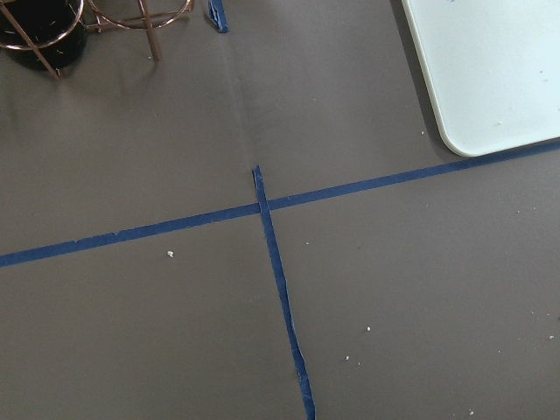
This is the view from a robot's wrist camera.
how far away is point x=93, y=290 from point x=7, y=36
I need it in centimeters. Reply in plain English.
Roughly 20.9 cm in a straight line.

Depth reading at point x=321, y=336? I need it in centimeters. Reply in plain English.
Depth: 38.6 cm.

How much distance separates the camera from point x=93, y=290? I need it in centimeters. Reply in plain English.
Its depth is about 34.8 cm.

Kindly provide the distance between point x=321, y=336 and point x=63, y=295. I need it in centimeters. Reply in plain English.
Approximately 23.1 cm.

Need depth of point x=63, y=295 from the camera. I need it in centimeters. Reply in plain English.
34.2 cm or so.

Which of these two is further from the camera: point x=7, y=36, point x=120, y=31? Reply in plain English.
point x=120, y=31

